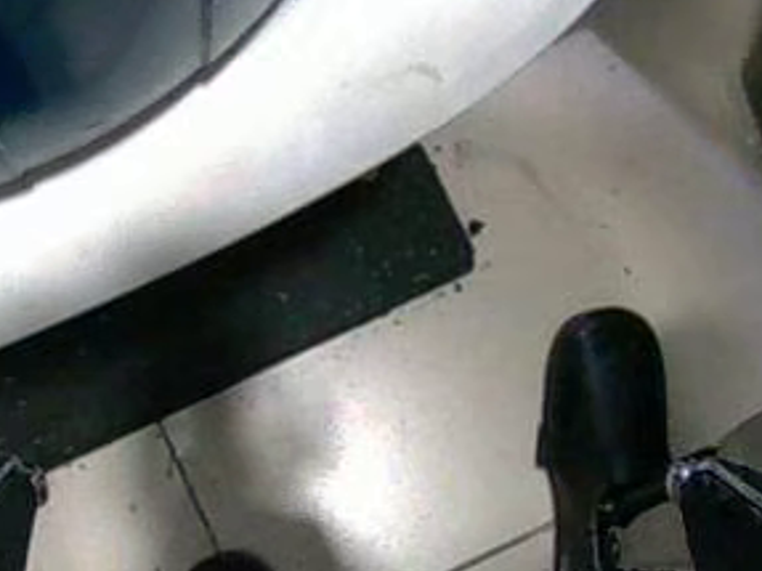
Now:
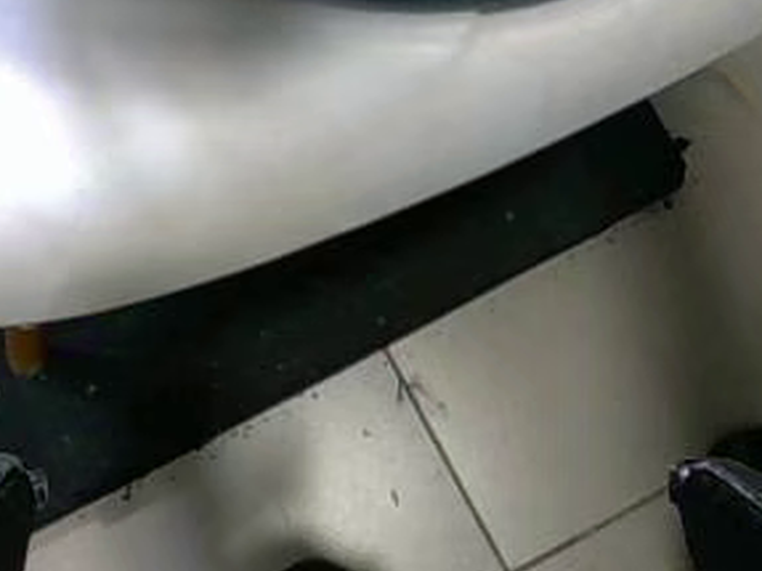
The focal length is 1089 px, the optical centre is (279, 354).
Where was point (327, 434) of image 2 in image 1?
[90, 508]
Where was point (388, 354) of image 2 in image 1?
[162, 428]
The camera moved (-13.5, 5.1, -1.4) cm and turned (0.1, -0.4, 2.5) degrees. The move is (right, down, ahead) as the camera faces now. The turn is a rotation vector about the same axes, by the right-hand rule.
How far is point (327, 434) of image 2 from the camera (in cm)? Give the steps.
In image 1: (90, 508)
Lens distortion: small
Without the rotation = (90, 508) rotated by (-0.1, 0.4, -2.5) degrees = (105, 518)
Parallax in x = 105 - 327 = -222 px
Pixels from centre = 105 - 279 = -174 px
Depth = (focal length * move right - pixels from centre * move ahead) / parallax = (1089 * (-13.5) - (-174) * (-1.4)) / (-222) = (-14701.5 - 243.6) / (-222) = -14945.1 / (-222) = 67.3 cm
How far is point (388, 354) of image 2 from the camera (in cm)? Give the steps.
In image 1: (162, 428)
Lens distortion: small
Without the rotation = (162, 428) rotated by (-0.1, 0.4, -2.5) degrees = (173, 435)
Parallax in x = 173 - 388 = -215 px
Pixels from centre = 173 - 279 = -106 px
Depth = (focal length * move right - pixels from centre * move ahead) / parallax = (1089 * (-13.5) - (-106) * (-1.4)) / (-215) = (-14701.5 - 148.4) / (-215) = -14849.9 / (-215) = 69.1 cm
